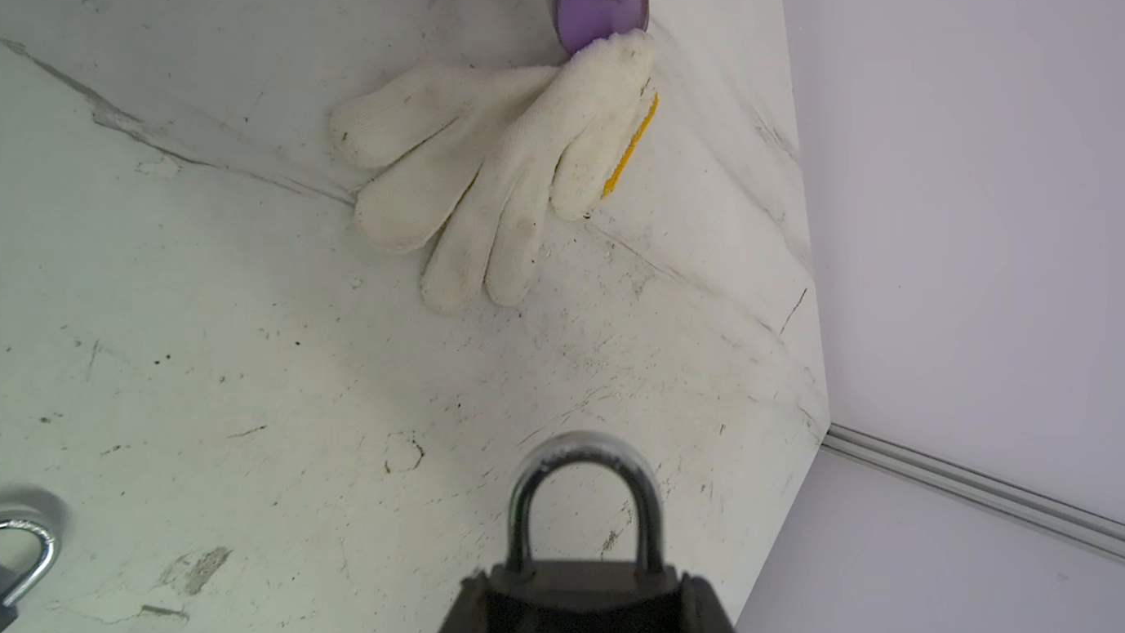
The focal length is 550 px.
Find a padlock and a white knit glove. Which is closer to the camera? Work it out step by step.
Padlock: at (583, 619), depth ≈ 8.5 cm
White knit glove: at (496, 142), depth ≈ 25.4 cm
Comparison: 8.5 < 25.4
Closer: padlock
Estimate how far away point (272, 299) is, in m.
0.212
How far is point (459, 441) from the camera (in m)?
0.293
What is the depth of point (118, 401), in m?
0.182
